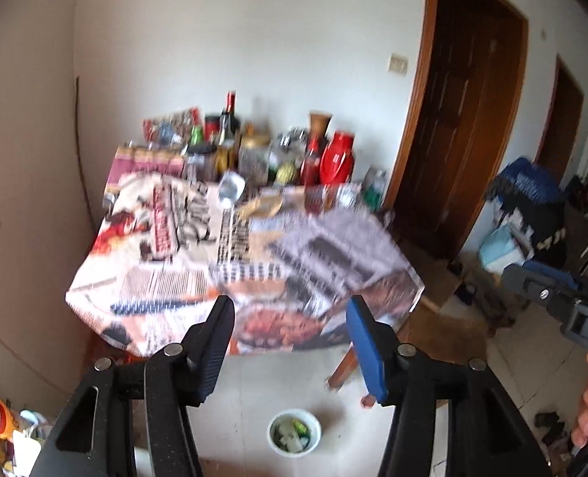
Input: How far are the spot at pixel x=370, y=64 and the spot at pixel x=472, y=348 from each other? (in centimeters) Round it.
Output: 116 cm
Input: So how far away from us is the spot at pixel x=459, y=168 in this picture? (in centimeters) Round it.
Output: 151 cm
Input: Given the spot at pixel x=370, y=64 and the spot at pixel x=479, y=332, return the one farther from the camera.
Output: The spot at pixel x=370, y=64
